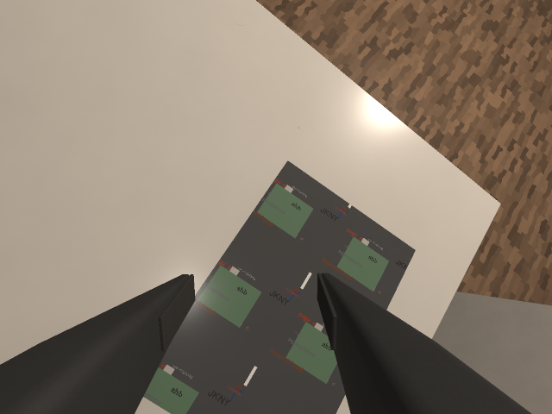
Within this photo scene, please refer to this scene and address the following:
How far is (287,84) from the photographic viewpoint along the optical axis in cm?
31.5

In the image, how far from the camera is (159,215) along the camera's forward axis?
10.44 inches

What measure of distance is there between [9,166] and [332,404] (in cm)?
36.1

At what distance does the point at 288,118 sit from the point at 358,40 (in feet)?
3.71

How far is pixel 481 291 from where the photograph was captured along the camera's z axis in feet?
3.61

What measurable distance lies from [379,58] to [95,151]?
126.8 cm

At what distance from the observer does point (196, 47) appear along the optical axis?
30.2 centimetres

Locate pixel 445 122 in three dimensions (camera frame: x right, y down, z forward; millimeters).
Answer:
(735, -365, 1209)

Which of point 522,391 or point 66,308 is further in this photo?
point 522,391

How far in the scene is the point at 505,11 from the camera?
140.0 cm

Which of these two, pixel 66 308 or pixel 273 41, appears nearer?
pixel 66 308

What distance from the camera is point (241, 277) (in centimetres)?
25.8

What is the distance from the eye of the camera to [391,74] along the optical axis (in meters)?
1.20

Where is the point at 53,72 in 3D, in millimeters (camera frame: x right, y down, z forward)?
(-215, -130, 269)

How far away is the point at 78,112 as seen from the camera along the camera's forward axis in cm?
26.7

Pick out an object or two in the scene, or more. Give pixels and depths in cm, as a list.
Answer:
- book (273, 306): 25.9 cm

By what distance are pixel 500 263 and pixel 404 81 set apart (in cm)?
85.7
